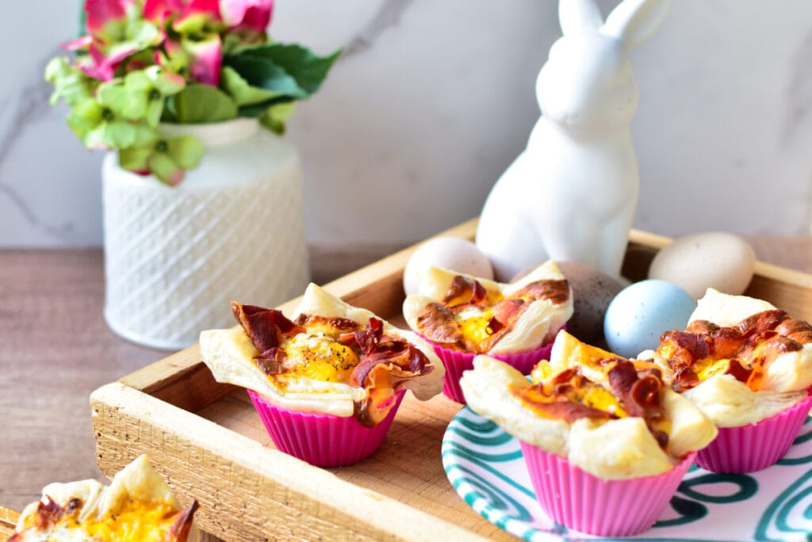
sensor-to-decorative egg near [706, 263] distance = 80.1 centimeters.
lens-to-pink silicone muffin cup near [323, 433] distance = 65.8 centimeters.
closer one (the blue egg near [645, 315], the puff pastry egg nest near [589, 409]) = The puff pastry egg nest.
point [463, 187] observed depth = 106.2 centimeters.
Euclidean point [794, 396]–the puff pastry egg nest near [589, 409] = 10.2 centimeters.
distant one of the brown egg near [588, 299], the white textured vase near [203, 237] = The white textured vase.
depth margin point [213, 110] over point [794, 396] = 24.6 centimeters.
